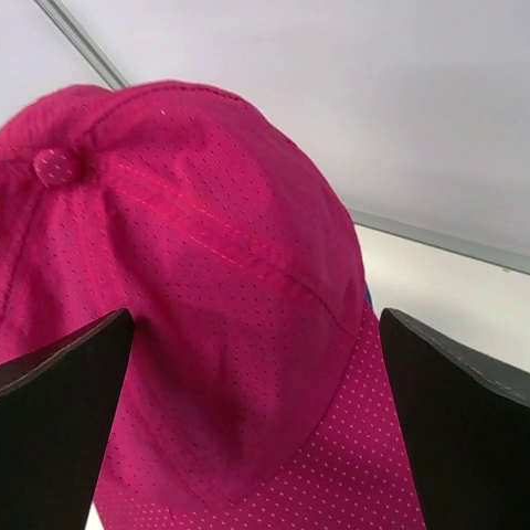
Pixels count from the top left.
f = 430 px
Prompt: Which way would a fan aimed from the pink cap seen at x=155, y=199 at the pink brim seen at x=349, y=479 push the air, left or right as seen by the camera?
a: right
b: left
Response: a

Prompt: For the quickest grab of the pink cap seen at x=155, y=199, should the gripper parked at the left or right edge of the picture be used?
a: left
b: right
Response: a

